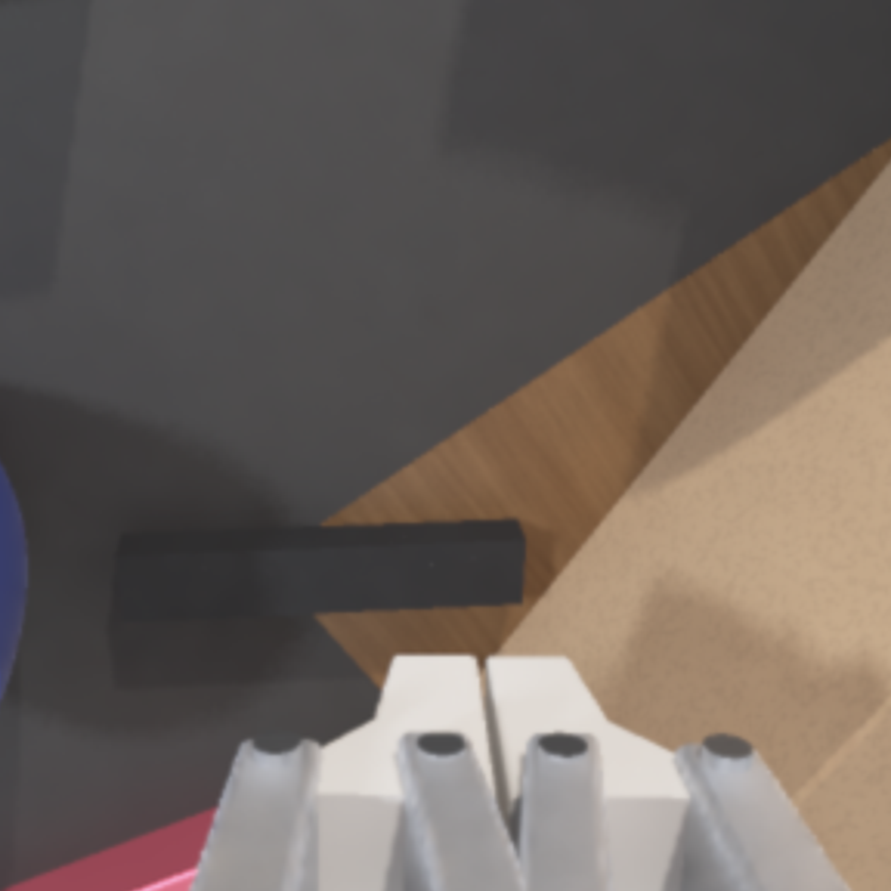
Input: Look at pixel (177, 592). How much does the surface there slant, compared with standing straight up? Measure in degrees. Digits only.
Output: 90
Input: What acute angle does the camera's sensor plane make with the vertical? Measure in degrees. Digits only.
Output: 65
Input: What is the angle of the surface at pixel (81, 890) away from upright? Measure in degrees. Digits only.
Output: 0
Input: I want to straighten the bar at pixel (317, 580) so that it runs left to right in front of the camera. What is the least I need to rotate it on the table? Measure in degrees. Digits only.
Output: 1
